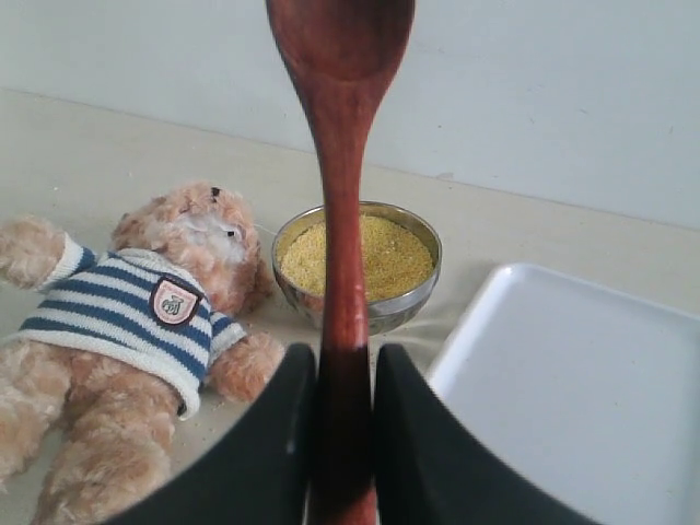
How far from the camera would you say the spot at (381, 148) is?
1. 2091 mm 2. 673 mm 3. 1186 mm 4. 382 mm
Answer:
2. 673 mm
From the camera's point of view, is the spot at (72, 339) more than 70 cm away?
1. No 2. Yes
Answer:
1. No
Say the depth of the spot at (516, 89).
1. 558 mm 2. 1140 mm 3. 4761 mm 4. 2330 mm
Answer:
1. 558 mm
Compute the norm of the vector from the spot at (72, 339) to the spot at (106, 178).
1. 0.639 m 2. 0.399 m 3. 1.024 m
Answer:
2. 0.399 m
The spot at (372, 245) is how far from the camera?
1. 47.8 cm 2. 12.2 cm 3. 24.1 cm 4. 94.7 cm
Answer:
1. 47.8 cm
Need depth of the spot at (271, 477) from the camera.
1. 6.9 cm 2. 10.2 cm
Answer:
1. 6.9 cm
